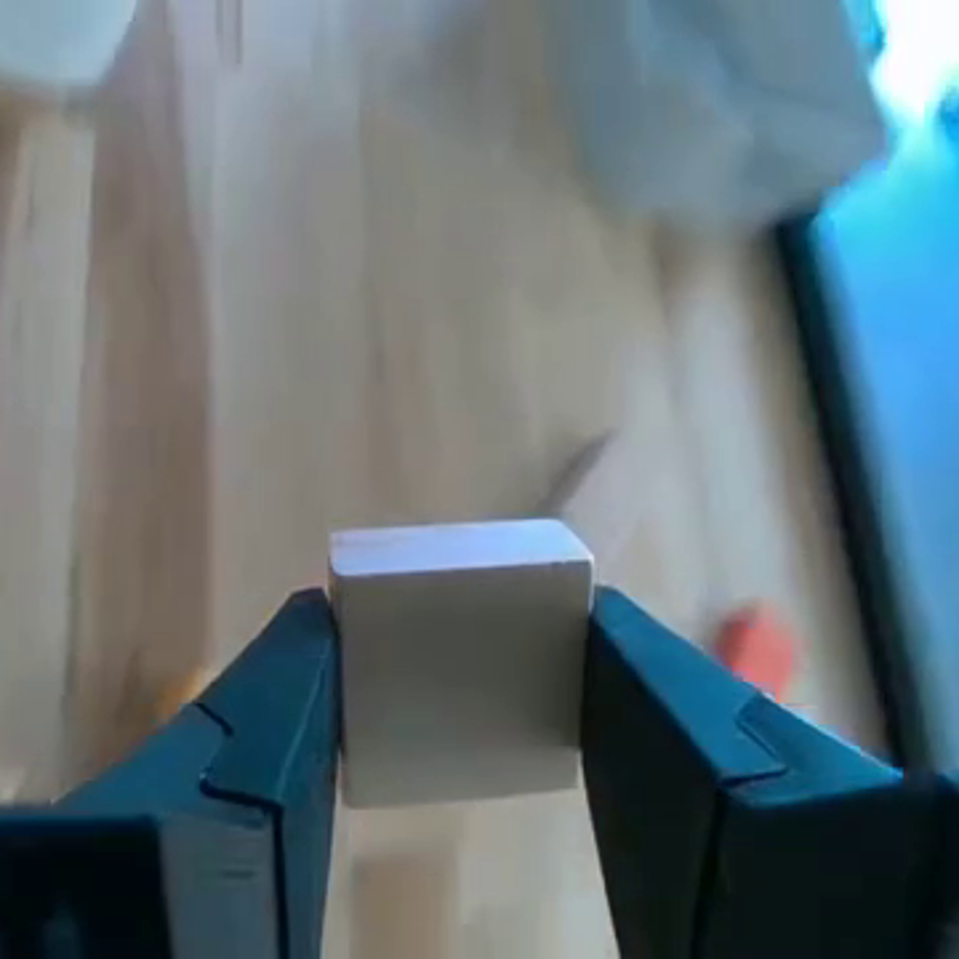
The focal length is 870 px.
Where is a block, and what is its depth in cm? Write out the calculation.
Pixel: (459, 598)
Opposite edges: (459, 527), (474, 798)
Span in pixels = √((474 - 459)² + (798 - 527)²) = 271 px
Real span ≈ 3.4 cm
Distance from the camera = focal length · real span / span in pixels = 870 · 3.4 / 271 = 10.9 cm
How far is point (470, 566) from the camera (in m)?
0.100
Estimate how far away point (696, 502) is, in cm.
39.9
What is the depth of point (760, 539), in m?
0.412
